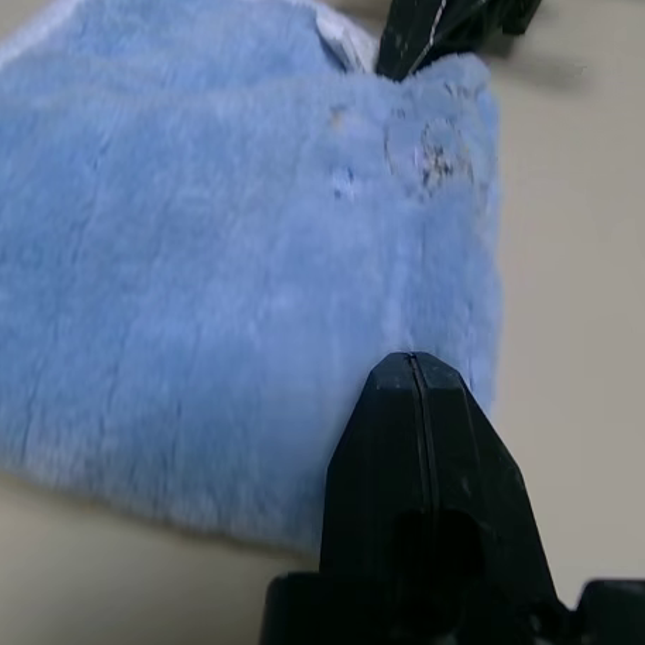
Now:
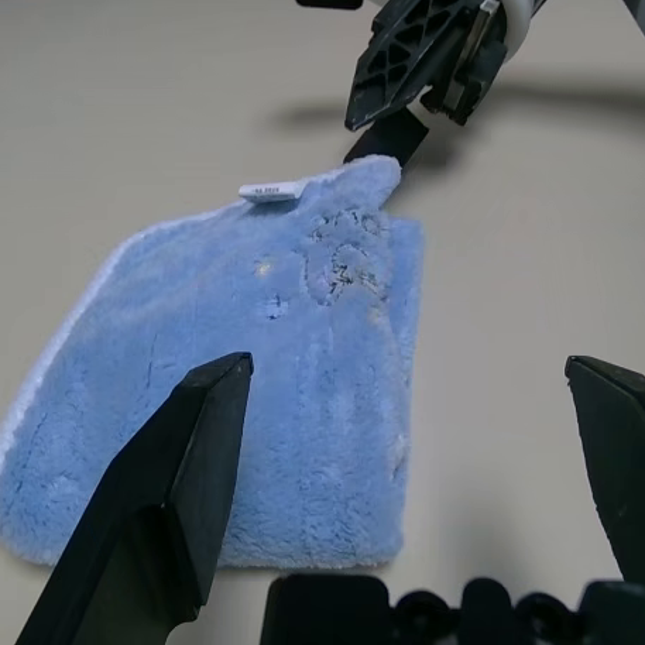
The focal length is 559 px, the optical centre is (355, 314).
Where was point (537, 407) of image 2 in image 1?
[610, 357]
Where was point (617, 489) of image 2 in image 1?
on the gripper
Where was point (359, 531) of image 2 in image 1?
hidden
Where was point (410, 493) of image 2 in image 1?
hidden
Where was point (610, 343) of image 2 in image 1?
out of view
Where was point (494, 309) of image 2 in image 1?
[555, 222]
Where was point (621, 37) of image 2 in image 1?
out of view
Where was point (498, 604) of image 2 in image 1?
on the gripper
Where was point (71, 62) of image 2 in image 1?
out of view
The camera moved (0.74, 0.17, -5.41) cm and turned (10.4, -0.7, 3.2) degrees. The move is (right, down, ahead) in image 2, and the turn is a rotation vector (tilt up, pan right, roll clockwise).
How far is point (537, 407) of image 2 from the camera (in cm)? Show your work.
Same point in image 1: (610, 357)
Lens distortion: small
With the camera's turn undone = (610, 357) rotated by (-10.4, 0.7, -3.2) degrees = (631, 447)
Disparity in x = 631 - 537 = 94 px
Pixels from centre = 631 - 355 = 276 px
Depth = (focal length * move right - pixels from centre * move ahead) / disparity = (559 * 0.74 - 276 * (-5.41)) / 94 = (413.66 - (-1493.16)) / 94 = 1906.82 / 94 = 20.3 cm
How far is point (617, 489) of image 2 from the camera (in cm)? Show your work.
Same point in image 1: it moves with the camera, so can't triangulate
Estimated depth ~ 9.7 cm
